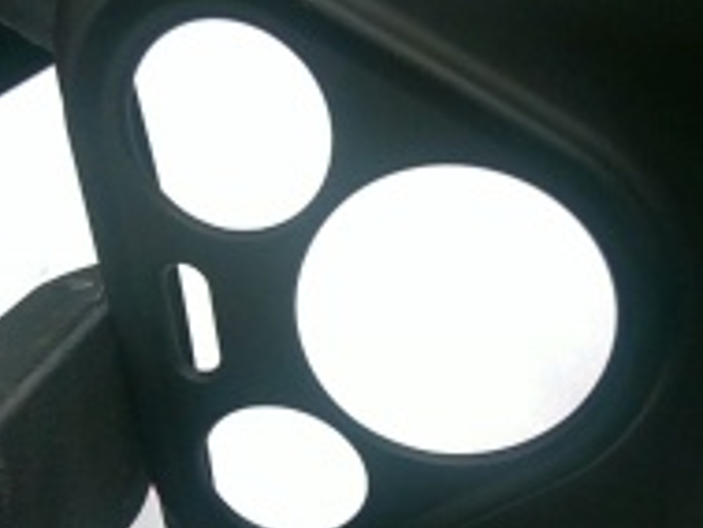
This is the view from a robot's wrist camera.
### Say the depth of the surface at (596, 466). Use a full sentence.
The photo places the surface at (596, 466) at a depth of 7.5 cm.

### Depth of the surface at (61, 191) from the viewer? Use a full sentence.
The depth of the surface at (61, 191) is 37.5 cm.

### If I'm looking through this camera, how far away is the surface at (663, 24)? Use a full sentence.
The estimated depth of the surface at (663, 24) from the camera is 6.4 cm.

### Judging from the image, how far is the surface at (596, 466) from the surface at (232, 347)? Use a full sentence.
The distance separating the surface at (596, 466) and the surface at (232, 347) is roughly 3.7 cm.

